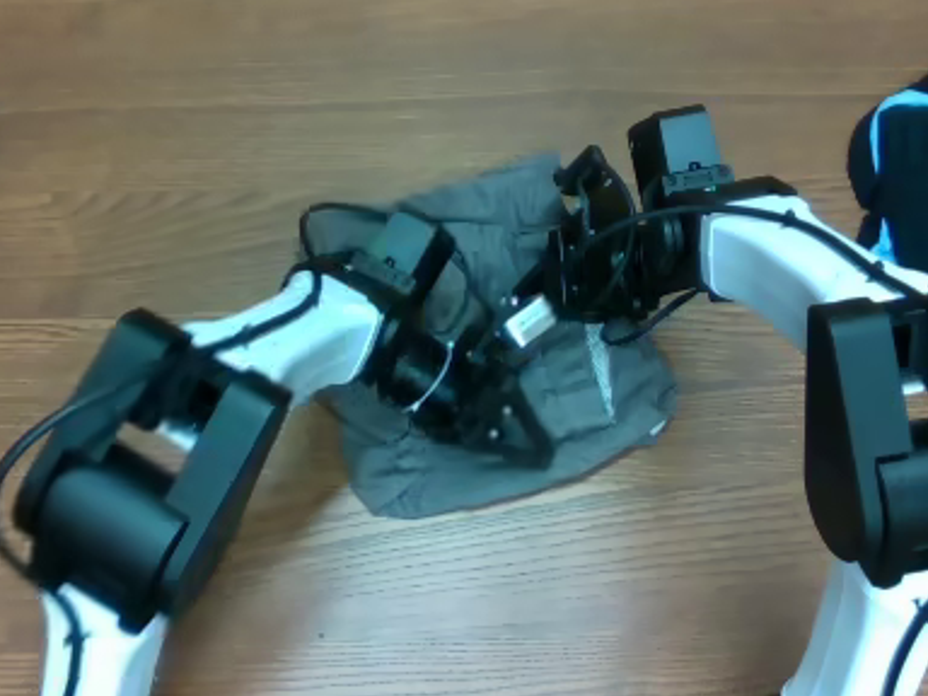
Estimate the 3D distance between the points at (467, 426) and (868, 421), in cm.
33.0
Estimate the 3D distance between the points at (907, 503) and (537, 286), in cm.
45.6
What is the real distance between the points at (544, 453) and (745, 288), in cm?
25.1
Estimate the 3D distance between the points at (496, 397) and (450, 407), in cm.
3.8
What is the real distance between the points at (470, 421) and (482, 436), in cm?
3.7
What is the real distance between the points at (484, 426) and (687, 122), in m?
0.265
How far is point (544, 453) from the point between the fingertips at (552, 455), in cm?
1.0
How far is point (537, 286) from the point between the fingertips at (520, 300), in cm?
2.5
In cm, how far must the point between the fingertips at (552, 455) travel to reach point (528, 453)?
2.6
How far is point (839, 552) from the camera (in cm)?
54.0
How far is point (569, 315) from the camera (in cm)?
85.8
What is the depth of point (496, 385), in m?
0.807
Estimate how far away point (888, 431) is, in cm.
51.1
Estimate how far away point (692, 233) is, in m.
0.711
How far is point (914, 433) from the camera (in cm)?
52.7
